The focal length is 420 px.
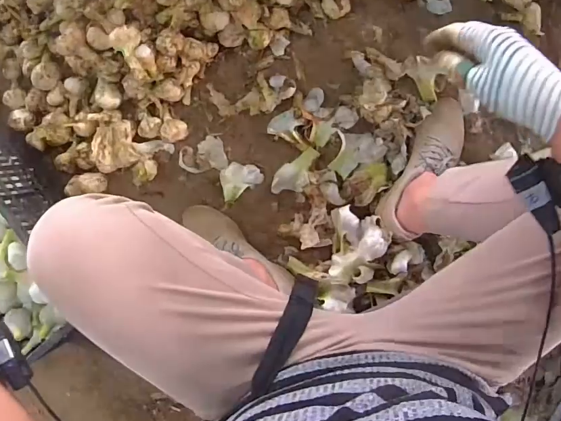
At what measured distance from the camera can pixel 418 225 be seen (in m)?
0.60

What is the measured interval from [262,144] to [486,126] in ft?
1.40

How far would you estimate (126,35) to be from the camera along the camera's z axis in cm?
57.2

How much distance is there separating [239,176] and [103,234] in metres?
0.41

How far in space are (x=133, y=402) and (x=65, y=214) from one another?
63.3 cm

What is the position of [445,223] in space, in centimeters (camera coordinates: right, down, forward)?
(23.9, 2.4, 56.3)

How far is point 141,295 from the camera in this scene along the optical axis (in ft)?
1.12

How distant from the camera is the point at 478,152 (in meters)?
0.71

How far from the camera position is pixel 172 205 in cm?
75.2

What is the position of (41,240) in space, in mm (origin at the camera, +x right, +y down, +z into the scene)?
(-229, 35, 357)

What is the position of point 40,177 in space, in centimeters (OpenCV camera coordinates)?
(-49.9, -6.0, 76.4)

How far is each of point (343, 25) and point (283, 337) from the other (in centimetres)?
52.3

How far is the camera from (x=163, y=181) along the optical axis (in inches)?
29.44

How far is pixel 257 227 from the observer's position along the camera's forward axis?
761 millimetres

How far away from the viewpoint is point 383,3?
0.66 metres

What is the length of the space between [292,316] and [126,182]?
468 mm

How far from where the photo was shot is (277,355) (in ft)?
1.38
